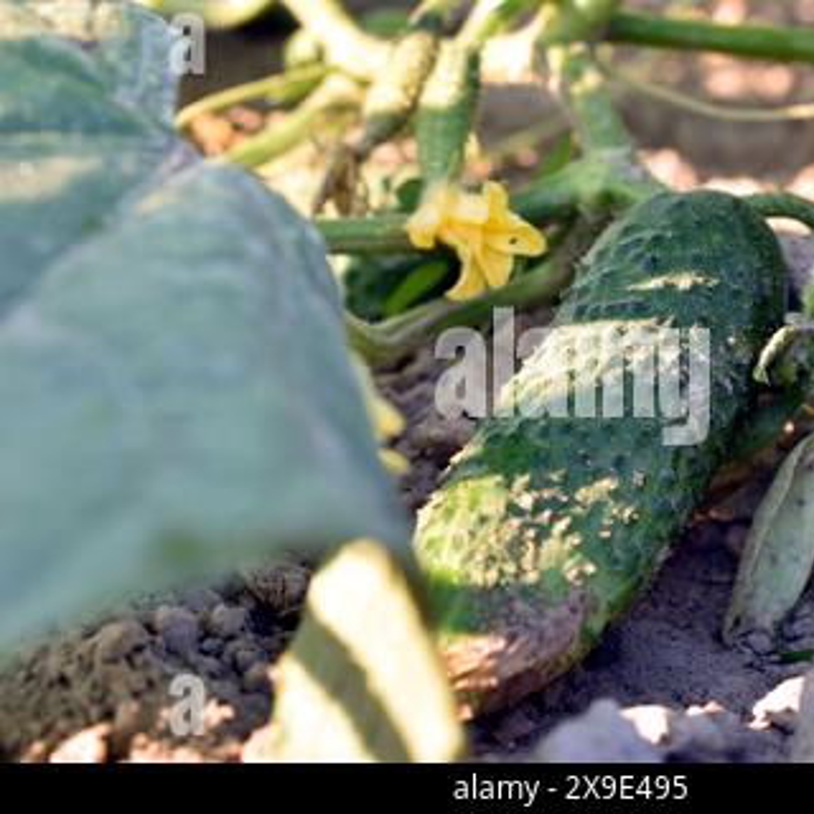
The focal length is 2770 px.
Q1. How wide is the green leaf near (362, 672), for grasping purposes (centimeters)?
A1. 3.6 centimeters, roughly.

Q2. For this image, determine the depth of the green leaf near (362, 672). In centimeters, please.
A2. Depth: 44.7 centimeters.

Q3. Estimate how far from the lens the cucumber stem near (772, 47) is. In centimeters, please.
A3. Close to 68.0 centimeters.

Q4. the cucumber near (593, 476), width
In centimeters, please.
A4. I'd say 4.2 centimeters.

